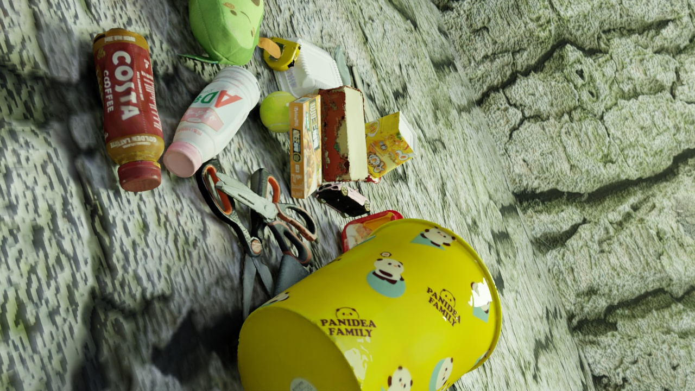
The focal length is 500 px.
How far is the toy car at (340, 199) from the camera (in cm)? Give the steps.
Endpoints: (321, 184), (368, 214)
Physical size: about 9.7 cm
Size in the image = sqrt((368 - 321)^2 + (214 - 184)^2) = 56 px
Distance = focal length * physical size / size in the image = 500 * 9.7 / 56 = 86.6 cm
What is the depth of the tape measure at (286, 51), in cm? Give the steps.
Endpoints: (263, 49), (296, 60)
Physical size: about 5.9 cm
Size in the image = sqrt((296 - 263)^2 + (60 - 49)^2) = 35 px
Distance = focal length * physical size / size in the image = 500 * 5.9 / 35 = 84.3 cm
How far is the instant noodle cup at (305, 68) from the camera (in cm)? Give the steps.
Endpoints: (273, 72), (339, 72)
Physical size: about 12.5 cm
Size in the image = 339 - 273 = 66 px
Distance = focal length * physical size / size in the image = 500 * 12.5 / 66 = 94.7 cm
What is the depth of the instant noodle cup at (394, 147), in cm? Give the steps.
Endpoints: (378, 118), (378, 182)
Physical size: about 13.3 cm
Size in the image = 182 - 118 = 64 px
Distance = focal length * physical size / size in the image = 500 * 13.3 / 64 = 103.9 cm
